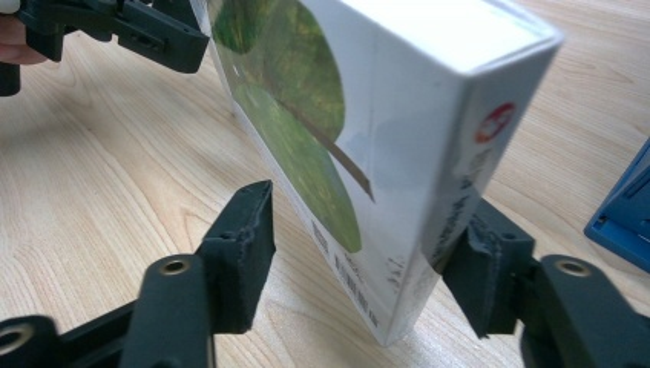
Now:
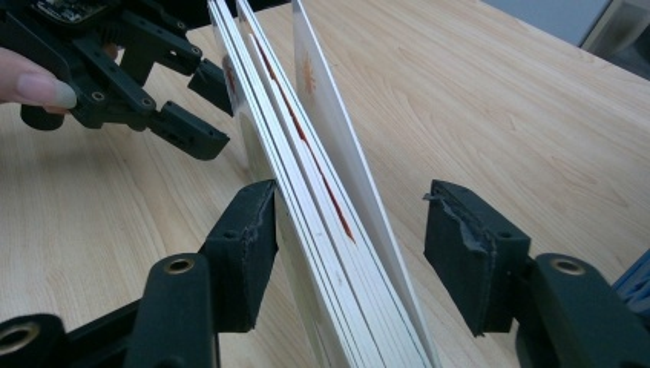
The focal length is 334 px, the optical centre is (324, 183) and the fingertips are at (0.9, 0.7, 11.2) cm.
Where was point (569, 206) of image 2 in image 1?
[573, 91]
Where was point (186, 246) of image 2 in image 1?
[171, 195]
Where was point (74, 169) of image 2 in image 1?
[32, 146]
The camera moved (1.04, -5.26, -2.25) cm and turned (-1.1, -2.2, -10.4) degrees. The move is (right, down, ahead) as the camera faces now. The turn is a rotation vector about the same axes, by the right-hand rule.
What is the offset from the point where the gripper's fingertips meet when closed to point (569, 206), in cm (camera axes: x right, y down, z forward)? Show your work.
Match in image 1: (573, 91)
Lens distortion: small
Corrected for the turn = (573, 91) rotated by (1.1, 2.2, 10.4) degrees = (608, 131)
Parallax in y = 131 - 206 = -75 px
Pixels from centre = 131 - 183 = -52 px
Depth = (focal length * move down - pixels from centre * move ahead) / parallax = (334 * (-5.26) - (-52) * (-2.25)) / (-75) = (-1756.84 - 117) / (-75) = -1873.84 / (-75) = 25.0 cm
Right of the camera ~ 18.6 cm
Down from the camera ~ 1.7 cm
Offset = (right, down, depth) - fingertips = (18.6, 1.7, 25.0) - (0.9, 0.7, 11.2) = (17.7, 1.0, 13.8) cm
Between the fingers? no
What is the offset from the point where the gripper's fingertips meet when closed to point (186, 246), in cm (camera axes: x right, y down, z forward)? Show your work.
Match in image 1: (171, 195)
Lens distortion: small
Corrected for the turn = (171, 195) rotated by (1.1, 2.2, 10.4) degrees = (187, 162)
Parallax in y = 162 - 246 = -84 px
Pixels from centre = 162 - 183 = -21 px
Depth = (focal length * move down - pixels from centre * move ahead) / parallax = (334 * (-5.26) - (-21) * (-2.25)) / (-84) = (-1756.84 - 47.25) / (-84) = -1804.09 / (-84) = 21.5 cm
Right of the camera = (x - centre x) * depth / focal length = (186 - 324) * 21.5 / 334 = -8.9 cm
Down from the camera = (y - centre y) * depth / focal length = (246 - 183) * 21.5 / 334 = 4.1 cm
Offset = (right, down, depth) - fingertips = (-8.9, 4.1, 21.5) - (0.9, 0.7, 11.2) = (-9.8, 3.4, 10.3) cm
Between the fingers? no
